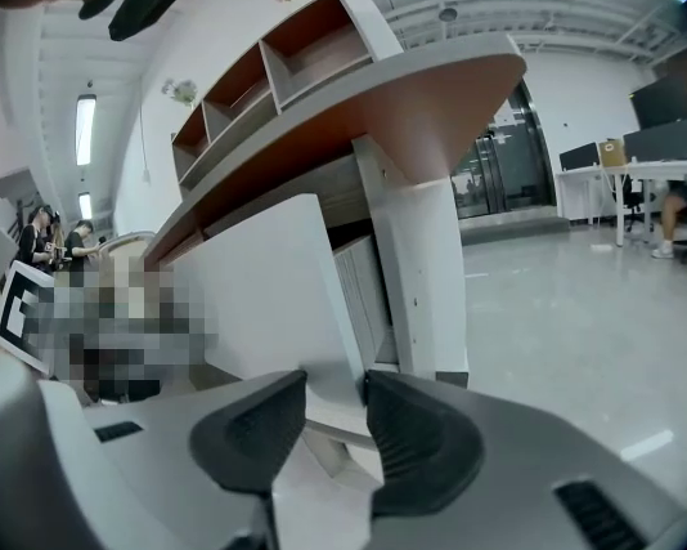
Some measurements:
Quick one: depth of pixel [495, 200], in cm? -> 158.2
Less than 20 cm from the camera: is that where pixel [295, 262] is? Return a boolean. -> True
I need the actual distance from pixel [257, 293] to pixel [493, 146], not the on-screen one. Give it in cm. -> 232.0
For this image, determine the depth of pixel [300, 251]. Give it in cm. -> 10.4
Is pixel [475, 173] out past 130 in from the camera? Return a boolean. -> False
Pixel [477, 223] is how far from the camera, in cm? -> 168.4
